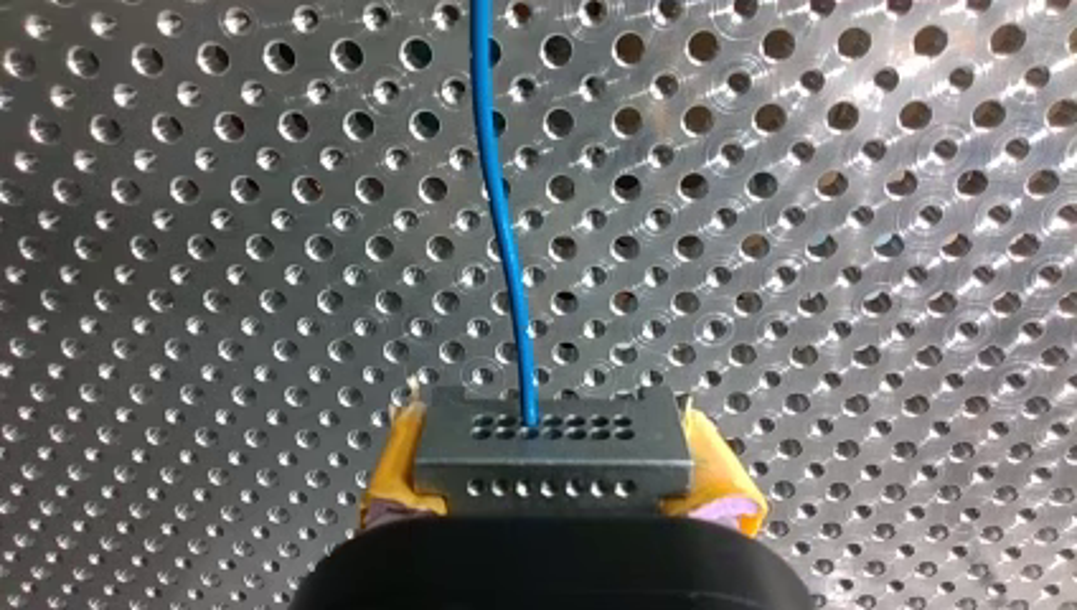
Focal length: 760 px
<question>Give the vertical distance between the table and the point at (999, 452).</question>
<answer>0.0 cm</answer>
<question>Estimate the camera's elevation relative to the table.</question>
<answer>22.3 cm</answer>
